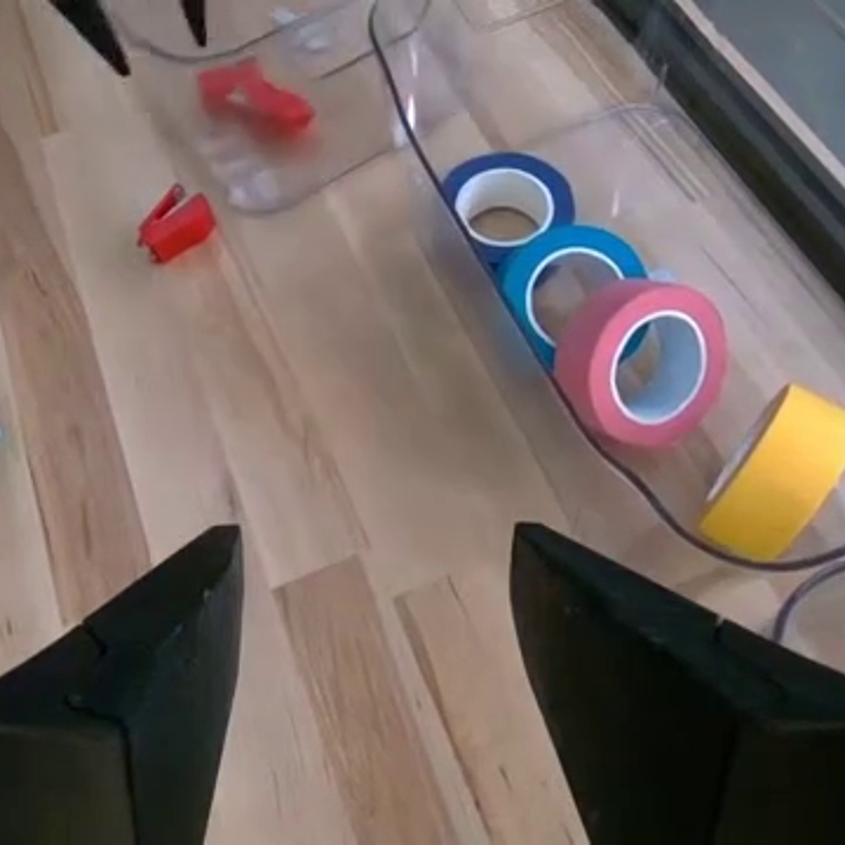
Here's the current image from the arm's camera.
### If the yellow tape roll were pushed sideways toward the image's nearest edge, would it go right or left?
right

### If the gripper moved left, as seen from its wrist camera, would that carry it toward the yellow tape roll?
no

